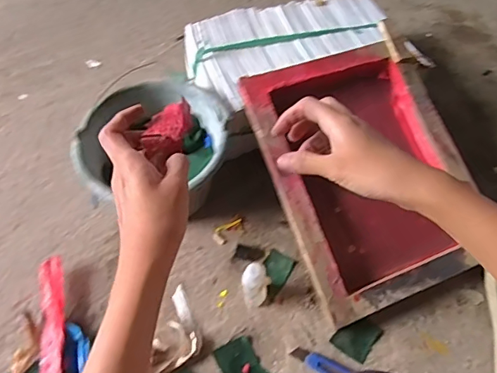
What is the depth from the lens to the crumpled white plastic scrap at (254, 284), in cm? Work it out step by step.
Opposite edges: (253, 262), (259, 306)
Physical span across the line of sight ≈ 6.7 cm
Span in pixels = √((259 - 253)² + (306 - 262)²) = 44 px
Focal length ≈ 470 px
Depth = focal length · physical span / span in pixels = 470 · 6.7 / 44 = 71.6 cm
